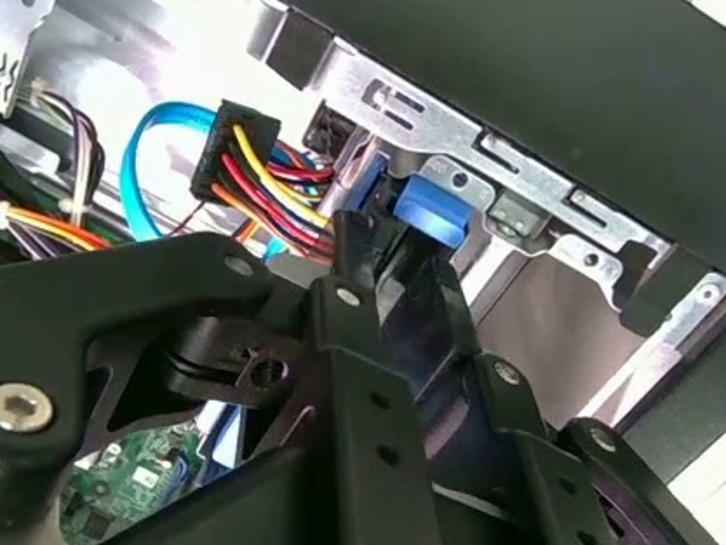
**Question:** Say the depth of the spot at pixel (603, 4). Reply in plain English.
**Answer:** Around 12.4 cm.

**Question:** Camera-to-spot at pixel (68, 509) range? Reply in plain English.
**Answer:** Around 40.2 cm.

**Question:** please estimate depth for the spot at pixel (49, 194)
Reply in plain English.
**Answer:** I'd estimate 32.0 cm.

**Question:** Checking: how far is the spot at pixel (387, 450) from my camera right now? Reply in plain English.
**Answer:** About 8.4 cm from the camera.

